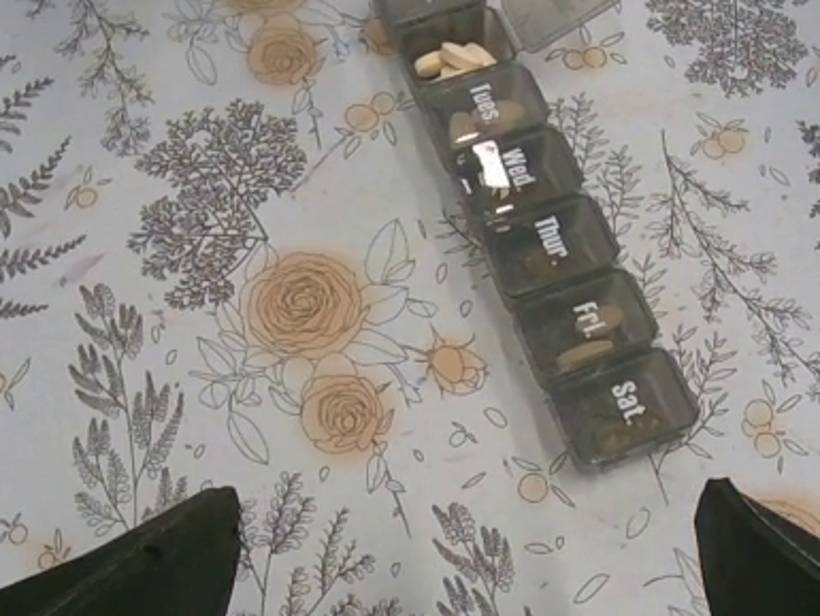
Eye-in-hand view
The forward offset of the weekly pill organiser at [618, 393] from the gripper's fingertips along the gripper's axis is 8 centimetres.
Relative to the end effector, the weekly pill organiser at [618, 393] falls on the right.
